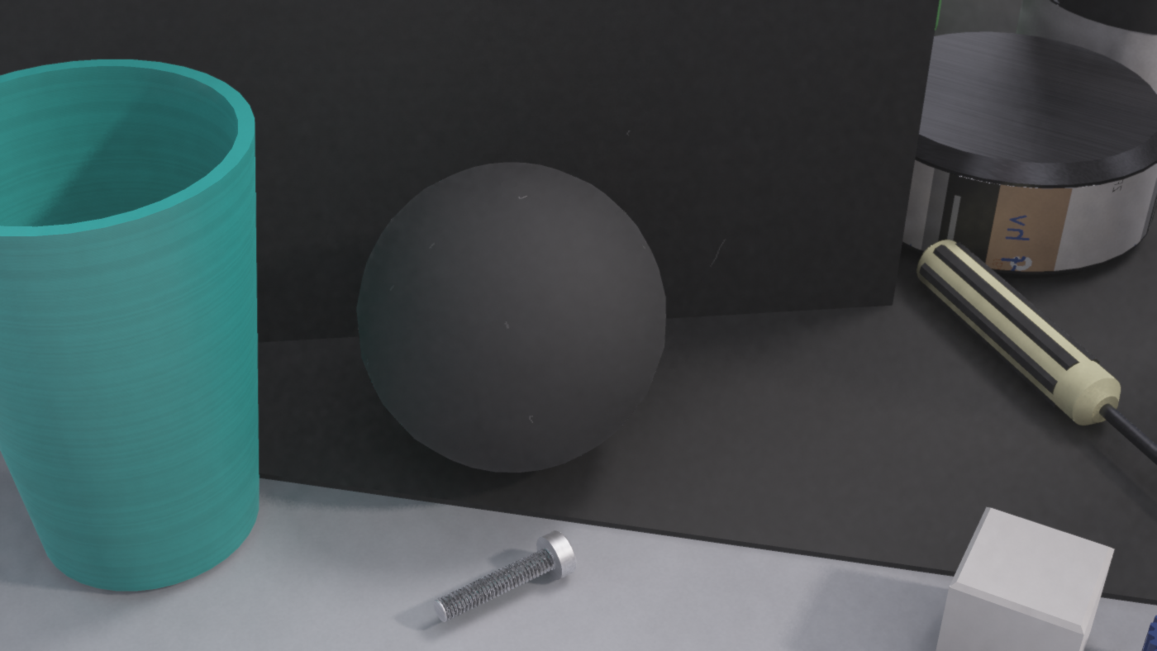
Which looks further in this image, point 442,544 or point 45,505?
point 442,544

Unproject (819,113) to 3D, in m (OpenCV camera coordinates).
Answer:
(0.057, -0.050, 0.358)

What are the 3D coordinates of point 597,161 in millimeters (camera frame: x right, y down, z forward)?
(4, -39, 359)

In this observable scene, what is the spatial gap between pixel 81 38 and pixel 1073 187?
239 mm

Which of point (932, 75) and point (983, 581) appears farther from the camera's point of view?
point (932, 75)

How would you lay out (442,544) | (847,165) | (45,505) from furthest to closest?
(847,165) > (442,544) > (45,505)

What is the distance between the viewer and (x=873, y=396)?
0.36m

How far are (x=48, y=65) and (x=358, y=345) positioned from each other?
0.11 m

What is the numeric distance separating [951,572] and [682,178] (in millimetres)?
112

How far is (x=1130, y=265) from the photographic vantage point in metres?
0.41

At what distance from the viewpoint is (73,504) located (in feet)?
0.96

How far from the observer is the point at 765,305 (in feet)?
1.28

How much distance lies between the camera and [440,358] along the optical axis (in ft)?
0.99

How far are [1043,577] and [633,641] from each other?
3.12 inches

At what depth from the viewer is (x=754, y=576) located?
0.32 metres

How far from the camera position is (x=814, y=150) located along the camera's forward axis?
0.36 m

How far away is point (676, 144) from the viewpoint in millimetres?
359

